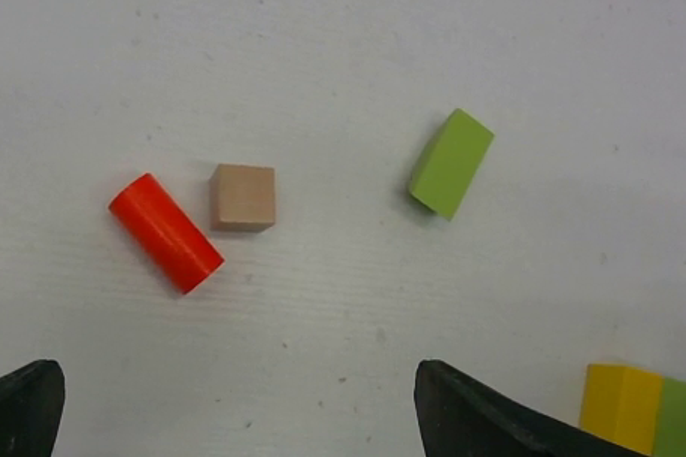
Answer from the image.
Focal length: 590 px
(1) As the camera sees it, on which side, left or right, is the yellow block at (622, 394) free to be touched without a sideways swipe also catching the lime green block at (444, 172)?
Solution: right
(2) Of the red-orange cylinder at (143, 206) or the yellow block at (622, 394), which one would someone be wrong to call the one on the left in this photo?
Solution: the yellow block
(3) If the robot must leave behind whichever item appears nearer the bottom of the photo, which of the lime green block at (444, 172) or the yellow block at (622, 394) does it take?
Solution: the lime green block
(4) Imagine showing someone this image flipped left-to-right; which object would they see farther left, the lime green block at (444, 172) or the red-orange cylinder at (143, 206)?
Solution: the lime green block
